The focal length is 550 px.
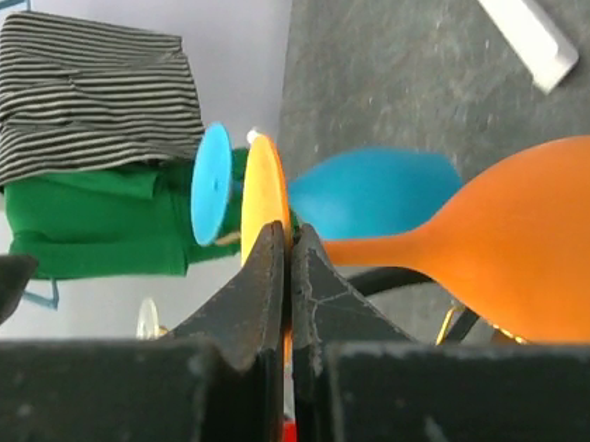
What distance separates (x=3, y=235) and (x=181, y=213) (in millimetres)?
367

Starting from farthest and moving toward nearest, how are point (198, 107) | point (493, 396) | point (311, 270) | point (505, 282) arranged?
point (198, 107) > point (505, 282) > point (311, 270) > point (493, 396)

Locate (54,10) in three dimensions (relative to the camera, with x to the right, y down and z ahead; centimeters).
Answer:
(-36.1, -31.5, 79.5)

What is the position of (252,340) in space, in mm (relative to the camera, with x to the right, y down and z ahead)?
(-6, 16, 77)

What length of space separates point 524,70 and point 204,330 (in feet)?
1.432

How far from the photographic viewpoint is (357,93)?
0.681 m

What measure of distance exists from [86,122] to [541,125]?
0.461m

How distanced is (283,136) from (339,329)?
0.817 m

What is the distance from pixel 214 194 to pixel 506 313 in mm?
197

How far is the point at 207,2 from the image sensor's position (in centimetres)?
88.1

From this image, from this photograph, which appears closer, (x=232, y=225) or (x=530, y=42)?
(x=232, y=225)

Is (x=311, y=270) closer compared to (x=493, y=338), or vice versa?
(x=311, y=270)

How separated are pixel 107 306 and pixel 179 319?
12.2 cm

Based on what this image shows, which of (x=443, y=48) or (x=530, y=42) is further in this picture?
(x=443, y=48)

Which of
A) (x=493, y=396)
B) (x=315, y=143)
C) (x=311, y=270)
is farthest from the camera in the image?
(x=315, y=143)

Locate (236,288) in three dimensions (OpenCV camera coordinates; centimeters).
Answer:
(-1.1, 1.2, 10.1)

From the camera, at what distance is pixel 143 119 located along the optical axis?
61.6 cm

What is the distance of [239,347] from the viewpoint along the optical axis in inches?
2.88

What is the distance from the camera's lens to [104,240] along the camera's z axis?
56.1 cm

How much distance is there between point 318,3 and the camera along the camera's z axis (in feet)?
2.611

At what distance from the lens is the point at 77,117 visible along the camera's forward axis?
1.966 ft

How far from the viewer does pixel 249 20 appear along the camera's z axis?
91.3cm

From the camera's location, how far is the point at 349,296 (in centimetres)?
9.7
